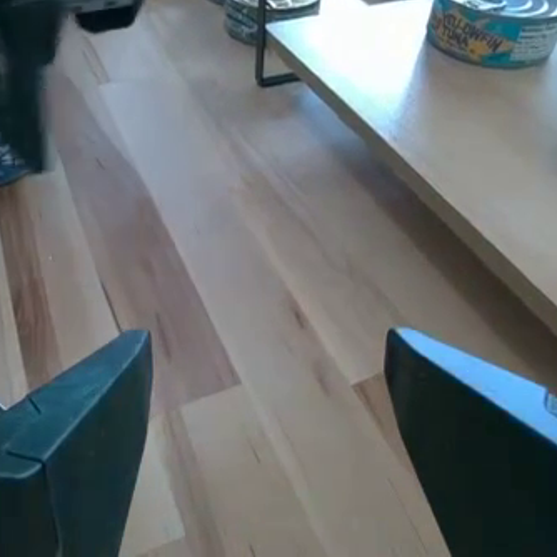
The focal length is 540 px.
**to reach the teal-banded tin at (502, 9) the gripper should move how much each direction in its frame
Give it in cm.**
right: 16.0, up: 8.3, forward: 27.0

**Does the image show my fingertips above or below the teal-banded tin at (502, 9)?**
below

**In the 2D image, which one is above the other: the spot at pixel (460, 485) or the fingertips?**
the fingertips

